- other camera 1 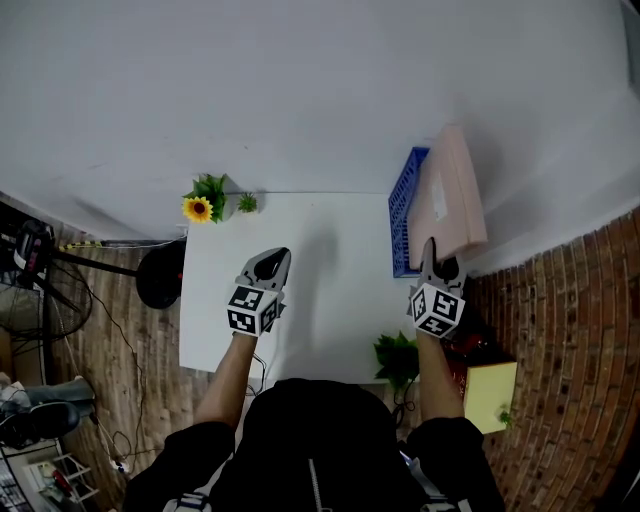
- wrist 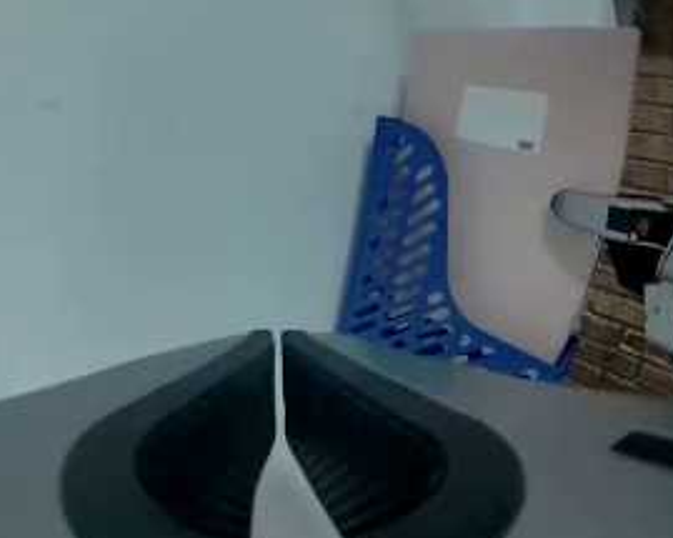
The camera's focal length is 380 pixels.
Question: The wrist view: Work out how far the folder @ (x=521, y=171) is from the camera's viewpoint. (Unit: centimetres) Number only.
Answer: 34

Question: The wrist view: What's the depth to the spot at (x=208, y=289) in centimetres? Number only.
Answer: 38

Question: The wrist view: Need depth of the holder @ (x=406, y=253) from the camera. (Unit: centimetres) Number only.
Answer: 42

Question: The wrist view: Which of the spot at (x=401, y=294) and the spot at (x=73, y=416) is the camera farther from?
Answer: spot at (x=401, y=294)

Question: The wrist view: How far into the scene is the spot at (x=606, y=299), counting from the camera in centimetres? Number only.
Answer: 81

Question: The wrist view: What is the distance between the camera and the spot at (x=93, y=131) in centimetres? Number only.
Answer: 25

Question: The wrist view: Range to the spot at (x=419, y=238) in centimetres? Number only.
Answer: 40

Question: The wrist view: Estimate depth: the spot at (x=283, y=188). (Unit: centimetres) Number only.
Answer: 39

